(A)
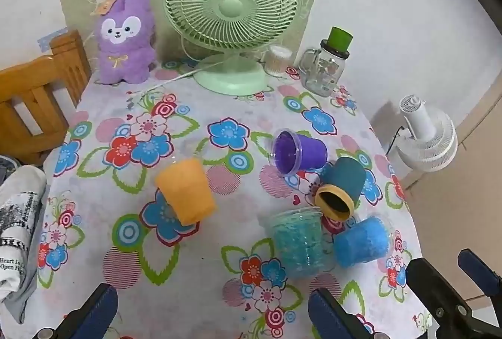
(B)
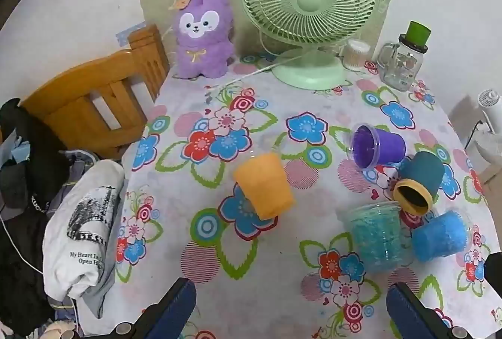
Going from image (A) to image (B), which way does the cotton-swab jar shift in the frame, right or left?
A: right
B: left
A
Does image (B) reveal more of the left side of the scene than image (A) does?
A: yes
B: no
A
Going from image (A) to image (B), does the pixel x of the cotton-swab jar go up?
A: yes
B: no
A
